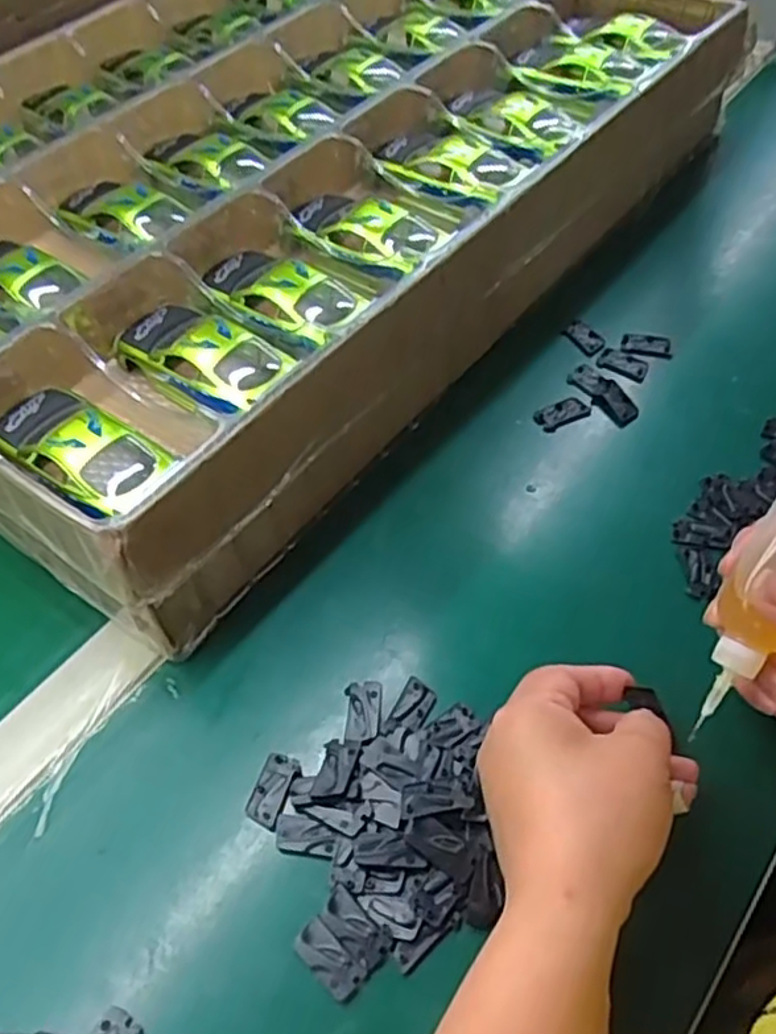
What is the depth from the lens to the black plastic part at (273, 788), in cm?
39.6
